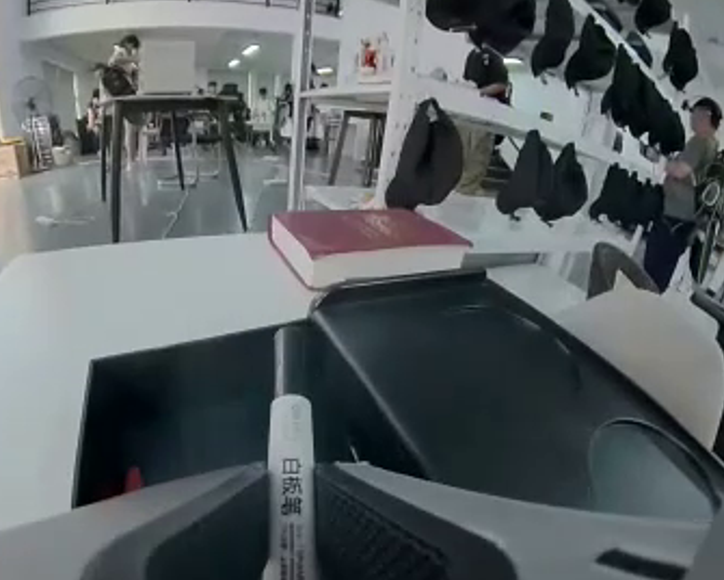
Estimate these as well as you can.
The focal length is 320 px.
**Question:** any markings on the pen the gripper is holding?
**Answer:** Yes, it has dark Chinese characters printed along its white barrel.

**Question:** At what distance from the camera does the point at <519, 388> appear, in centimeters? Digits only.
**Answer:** 14.9

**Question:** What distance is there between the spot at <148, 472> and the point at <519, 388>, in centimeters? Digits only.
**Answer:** 19.1

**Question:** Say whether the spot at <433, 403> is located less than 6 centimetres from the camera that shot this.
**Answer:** no

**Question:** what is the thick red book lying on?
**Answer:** the white table

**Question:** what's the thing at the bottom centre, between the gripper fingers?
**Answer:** a whiteboard marker

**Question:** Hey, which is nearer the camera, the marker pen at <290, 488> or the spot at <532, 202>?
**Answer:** marker pen at <290, 488>

